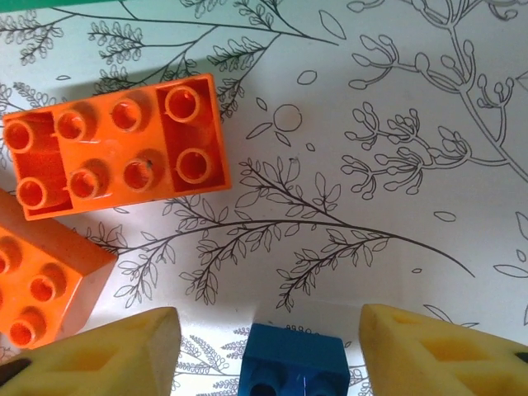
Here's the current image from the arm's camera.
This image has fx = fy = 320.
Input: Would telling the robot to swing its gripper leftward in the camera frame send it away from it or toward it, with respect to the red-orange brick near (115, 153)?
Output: toward it
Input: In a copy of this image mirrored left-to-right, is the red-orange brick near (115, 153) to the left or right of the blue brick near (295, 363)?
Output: right
